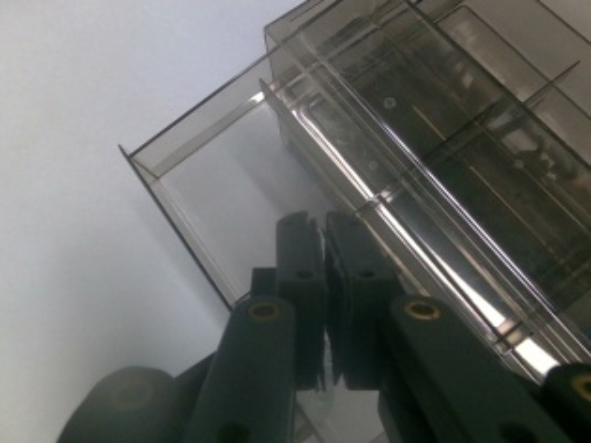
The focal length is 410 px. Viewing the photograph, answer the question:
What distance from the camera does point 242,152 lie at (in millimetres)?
262

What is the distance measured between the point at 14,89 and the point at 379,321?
0.326m

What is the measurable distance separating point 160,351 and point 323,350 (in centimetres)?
18.1

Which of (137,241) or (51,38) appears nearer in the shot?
(137,241)

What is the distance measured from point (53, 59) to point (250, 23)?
0.485 ft

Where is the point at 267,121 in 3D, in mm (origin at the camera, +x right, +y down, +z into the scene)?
(-19, -66, 267)

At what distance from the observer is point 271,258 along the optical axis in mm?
243

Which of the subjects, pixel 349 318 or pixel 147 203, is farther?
pixel 147 203

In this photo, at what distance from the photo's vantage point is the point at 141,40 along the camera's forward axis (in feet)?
0.952

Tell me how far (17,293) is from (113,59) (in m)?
0.173

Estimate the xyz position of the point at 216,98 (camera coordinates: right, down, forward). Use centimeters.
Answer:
(-3.2, -5.0, 16.6)

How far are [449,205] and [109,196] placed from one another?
211mm

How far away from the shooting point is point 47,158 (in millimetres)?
270

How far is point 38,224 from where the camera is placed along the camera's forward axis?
259mm

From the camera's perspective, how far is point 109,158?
268 mm

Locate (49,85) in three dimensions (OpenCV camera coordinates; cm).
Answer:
(-17.8, -9.8, 28.5)

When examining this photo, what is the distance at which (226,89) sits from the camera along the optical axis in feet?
0.542

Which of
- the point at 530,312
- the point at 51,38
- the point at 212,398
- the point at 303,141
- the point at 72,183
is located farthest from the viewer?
the point at 51,38

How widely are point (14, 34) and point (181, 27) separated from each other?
13.2cm

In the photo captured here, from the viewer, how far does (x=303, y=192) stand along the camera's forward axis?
0.253 metres

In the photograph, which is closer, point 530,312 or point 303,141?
point 530,312

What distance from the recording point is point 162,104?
10.85 inches

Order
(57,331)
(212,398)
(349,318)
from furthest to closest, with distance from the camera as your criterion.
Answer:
(57,331), (349,318), (212,398)
